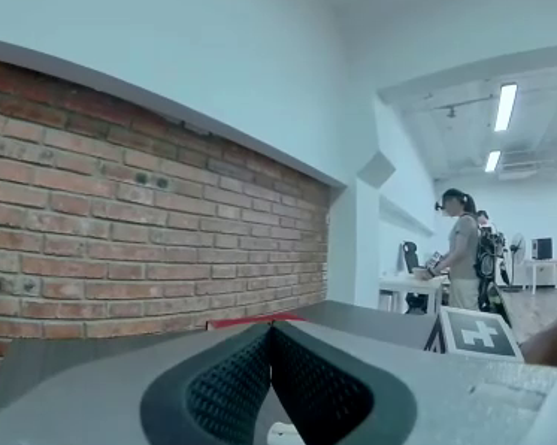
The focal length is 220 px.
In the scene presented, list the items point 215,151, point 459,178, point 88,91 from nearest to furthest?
point 88,91 < point 215,151 < point 459,178

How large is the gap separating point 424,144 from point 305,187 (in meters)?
3.791

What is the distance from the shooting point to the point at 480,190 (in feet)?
13.709

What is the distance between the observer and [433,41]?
112.5 centimetres

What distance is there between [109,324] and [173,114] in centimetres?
71.4

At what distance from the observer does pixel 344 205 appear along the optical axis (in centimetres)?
144.7

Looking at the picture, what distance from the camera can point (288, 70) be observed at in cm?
103.8

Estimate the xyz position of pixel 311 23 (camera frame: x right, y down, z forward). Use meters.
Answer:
(0.244, -1.427, 1.275)

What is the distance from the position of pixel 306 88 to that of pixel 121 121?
96.9 centimetres

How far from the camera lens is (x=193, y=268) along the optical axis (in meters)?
0.793

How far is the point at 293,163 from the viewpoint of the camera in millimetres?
1103

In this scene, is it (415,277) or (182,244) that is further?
(415,277)

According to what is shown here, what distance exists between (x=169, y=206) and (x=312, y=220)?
86.1 centimetres

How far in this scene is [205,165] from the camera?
33.09 inches

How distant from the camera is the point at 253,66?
33.62 inches

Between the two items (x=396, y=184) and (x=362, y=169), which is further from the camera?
(x=396, y=184)

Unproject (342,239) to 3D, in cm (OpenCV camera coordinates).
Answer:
(41.3, 11.3, 142.7)

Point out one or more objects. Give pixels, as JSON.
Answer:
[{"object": "person", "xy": [465, 250]}]
